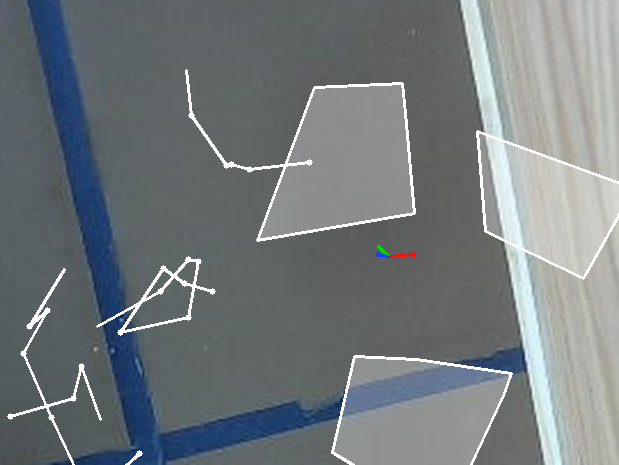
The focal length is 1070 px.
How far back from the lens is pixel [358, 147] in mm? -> 378 mm
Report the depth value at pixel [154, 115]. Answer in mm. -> 365 mm
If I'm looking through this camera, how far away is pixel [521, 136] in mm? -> 361 mm
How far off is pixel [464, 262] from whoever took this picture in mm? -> 384 mm
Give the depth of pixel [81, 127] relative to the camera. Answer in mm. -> 361 mm
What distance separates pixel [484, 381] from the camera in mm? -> 385 mm
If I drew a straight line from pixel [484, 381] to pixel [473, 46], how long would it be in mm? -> 120 mm
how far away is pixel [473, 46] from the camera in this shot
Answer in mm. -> 383 mm
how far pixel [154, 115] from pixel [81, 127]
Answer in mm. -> 24 mm
